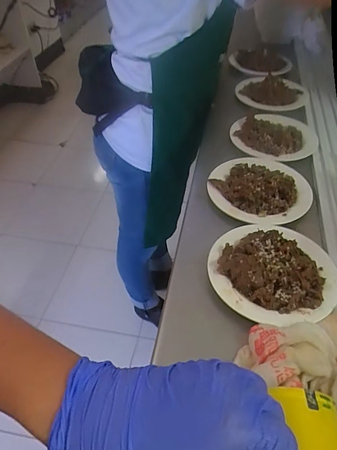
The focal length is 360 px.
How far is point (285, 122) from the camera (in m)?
0.629
